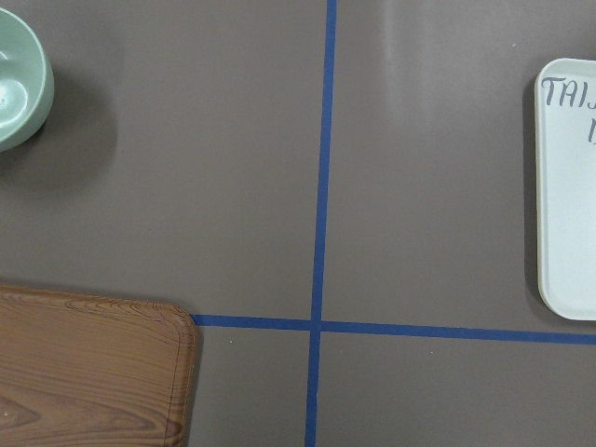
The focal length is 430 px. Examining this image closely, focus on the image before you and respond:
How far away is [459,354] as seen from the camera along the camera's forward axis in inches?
16.38

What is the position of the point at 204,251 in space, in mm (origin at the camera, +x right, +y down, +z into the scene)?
(-90, 25, 413)

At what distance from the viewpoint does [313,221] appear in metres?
0.424

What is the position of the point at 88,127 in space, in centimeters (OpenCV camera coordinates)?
(-20.4, -9.7, 42.2)

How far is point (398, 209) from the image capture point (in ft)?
1.415

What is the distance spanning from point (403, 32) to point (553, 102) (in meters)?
0.175

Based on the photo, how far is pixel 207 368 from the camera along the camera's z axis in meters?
0.399

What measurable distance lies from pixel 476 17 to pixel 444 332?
0.336 m

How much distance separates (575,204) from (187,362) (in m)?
0.413

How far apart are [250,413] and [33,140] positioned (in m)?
0.331

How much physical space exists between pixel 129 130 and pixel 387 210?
10.46 inches

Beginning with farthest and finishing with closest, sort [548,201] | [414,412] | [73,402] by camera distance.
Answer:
[548,201] > [414,412] > [73,402]

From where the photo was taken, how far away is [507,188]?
1.448ft

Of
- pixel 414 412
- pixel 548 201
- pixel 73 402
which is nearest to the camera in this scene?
pixel 73 402

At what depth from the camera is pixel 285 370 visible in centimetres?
40.4

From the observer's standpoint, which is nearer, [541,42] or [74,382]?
[74,382]

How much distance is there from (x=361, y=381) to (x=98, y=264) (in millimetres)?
270

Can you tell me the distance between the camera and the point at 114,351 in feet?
1.255

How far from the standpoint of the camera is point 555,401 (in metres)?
0.415

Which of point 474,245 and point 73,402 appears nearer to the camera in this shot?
point 73,402

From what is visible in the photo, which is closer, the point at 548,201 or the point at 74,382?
the point at 74,382

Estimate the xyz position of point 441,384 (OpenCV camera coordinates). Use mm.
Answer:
(136, 150, 411)

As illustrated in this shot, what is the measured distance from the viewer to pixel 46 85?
370mm
